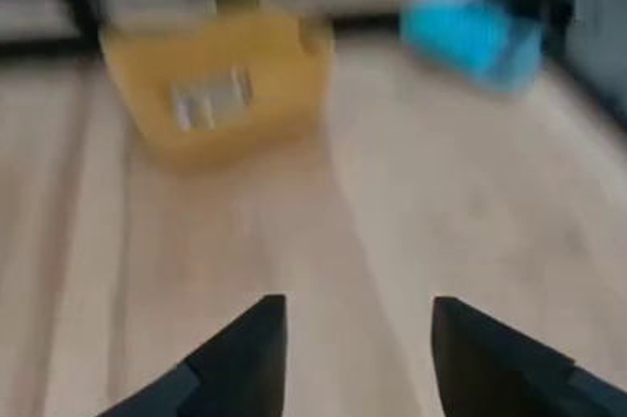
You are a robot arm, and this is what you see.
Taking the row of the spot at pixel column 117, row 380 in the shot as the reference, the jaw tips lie above it.
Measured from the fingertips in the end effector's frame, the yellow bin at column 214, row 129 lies 3.8 inches to the left, 1.3 inches down and 14.3 inches forward.
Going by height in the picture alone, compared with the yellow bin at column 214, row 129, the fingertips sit lower.
